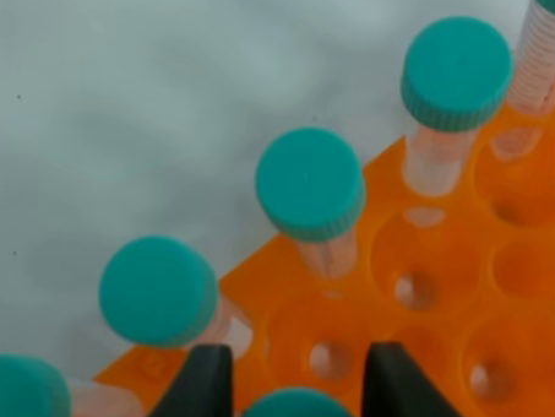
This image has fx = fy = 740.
1. What's the depth to pixel (287, 249)? [inches]
8.0
2. From where this photo was taken, how far away is pixel (460, 271)? [inches]
8.6
3. Given 6.7 inches, is pixel (423, 293) nearer the camera than that?
no
4. Relative to the camera, is pixel (433, 118) nearer than pixel (235, 168)?
yes
5. Estimate the camera's range to pixel (26, 221). [inches]
10.5
6. Report the depth value at pixel (335, 185). [inches]
5.5
7. Determine the distance from pixel (423, 293) to pixel (460, 271). [inches]
0.8
